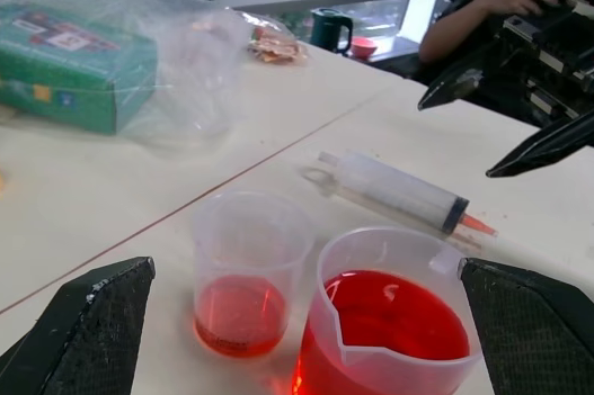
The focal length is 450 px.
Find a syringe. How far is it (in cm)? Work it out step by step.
Pixel: (358, 173)
Opposite edges: (319, 156), (496, 233)
Size in pixels = √((496 − 319)² + (233 − 156)²) = 193 px
Real size ≈ 19.5 cm
Distance from the camera = focal length × real size ÷ size in pixels = 450 × 19.5 ÷ 193 = 45.5 cm
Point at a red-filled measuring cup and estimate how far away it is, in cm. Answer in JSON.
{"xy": [358, 387], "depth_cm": 20.0}
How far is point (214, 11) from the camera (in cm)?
52.4
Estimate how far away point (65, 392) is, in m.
0.062
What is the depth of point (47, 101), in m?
0.453
